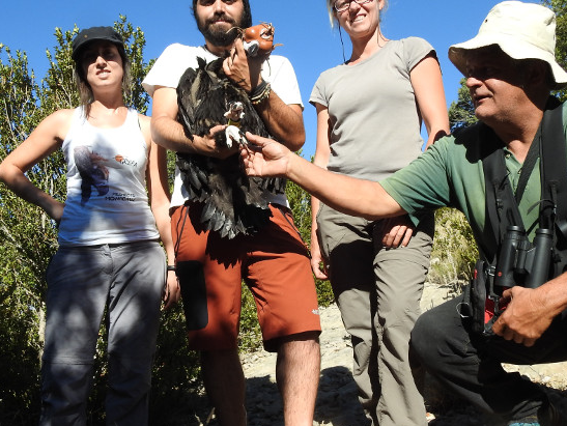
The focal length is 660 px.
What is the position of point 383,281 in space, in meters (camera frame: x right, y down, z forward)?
(0.48, 0.33, 3.23)

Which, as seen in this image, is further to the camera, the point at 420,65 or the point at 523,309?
the point at 420,65

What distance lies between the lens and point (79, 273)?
317cm

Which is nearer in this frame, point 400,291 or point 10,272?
point 400,291

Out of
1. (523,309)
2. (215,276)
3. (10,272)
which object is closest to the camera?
(523,309)

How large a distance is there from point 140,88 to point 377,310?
3.02 metres

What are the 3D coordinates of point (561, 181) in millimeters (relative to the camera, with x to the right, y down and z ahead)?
(1158, -128, 2816)

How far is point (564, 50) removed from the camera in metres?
27.4

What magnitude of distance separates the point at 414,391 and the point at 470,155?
3.69 feet

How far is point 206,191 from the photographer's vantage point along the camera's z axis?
3.14m

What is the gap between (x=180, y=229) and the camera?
10.7 ft

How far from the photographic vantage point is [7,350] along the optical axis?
4.41 m

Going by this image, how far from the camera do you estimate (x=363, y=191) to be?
3202 mm

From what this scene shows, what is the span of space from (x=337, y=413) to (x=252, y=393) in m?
1.00

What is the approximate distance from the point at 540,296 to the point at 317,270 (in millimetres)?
1377

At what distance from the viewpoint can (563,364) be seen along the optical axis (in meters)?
4.35

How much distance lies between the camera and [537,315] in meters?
2.70

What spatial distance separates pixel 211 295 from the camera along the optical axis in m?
3.21

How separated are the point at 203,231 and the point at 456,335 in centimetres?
130

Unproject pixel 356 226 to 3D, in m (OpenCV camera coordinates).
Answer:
(0.38, 0.07, 3.47)

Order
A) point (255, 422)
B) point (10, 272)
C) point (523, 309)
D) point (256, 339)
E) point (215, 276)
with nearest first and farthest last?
point (523, 309) → point (215, 276) → point (255, 422) → point (10, 272) → point (256, 339)

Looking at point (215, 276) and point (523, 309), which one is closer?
point (523, 309)

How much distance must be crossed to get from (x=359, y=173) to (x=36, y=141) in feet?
5.67
